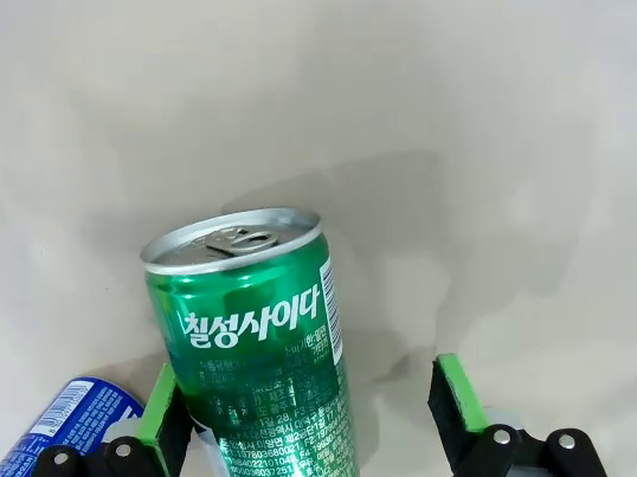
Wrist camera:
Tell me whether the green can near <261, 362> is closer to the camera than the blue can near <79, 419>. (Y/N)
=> Y
